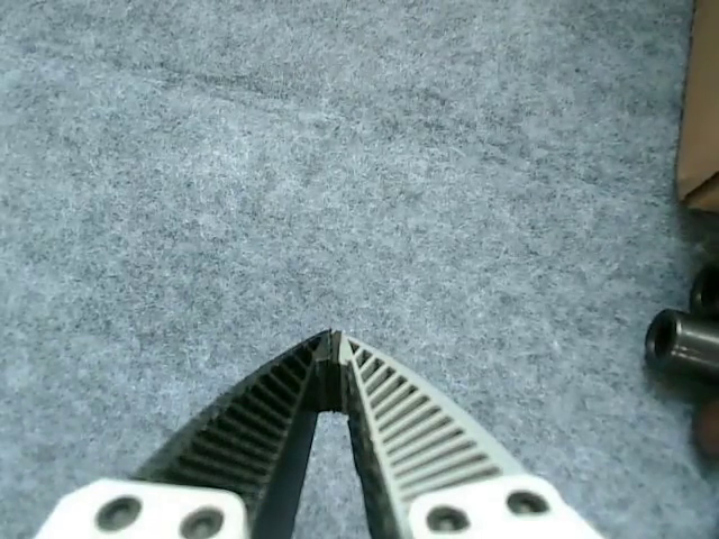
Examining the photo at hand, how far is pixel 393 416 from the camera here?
0.317ft

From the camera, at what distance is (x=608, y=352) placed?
14.8 centimetres

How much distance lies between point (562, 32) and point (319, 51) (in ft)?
0.265

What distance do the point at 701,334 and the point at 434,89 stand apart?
0.344 feet

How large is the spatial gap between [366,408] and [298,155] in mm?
90

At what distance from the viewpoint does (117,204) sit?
158mm

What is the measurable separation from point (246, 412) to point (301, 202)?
78 millimetres

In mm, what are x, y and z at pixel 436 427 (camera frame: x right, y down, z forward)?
(15, 30, 93)

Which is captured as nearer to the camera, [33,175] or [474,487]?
[474,487]

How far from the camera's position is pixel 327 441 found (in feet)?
0.466

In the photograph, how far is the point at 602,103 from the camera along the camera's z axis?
165 mm

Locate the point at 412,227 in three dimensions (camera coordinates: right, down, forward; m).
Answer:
(0.019, -0.011, 0.157)

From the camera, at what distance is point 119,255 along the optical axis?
155 millimetres

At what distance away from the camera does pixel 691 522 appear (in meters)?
0.138

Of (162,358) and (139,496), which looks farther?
(162,358)

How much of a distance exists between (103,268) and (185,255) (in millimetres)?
25

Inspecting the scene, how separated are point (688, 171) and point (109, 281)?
17.6cm

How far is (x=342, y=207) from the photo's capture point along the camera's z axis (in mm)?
158

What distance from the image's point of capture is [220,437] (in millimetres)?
90

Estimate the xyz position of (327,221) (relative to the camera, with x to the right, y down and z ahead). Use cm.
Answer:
(-0.8, -1.2, 15.7)
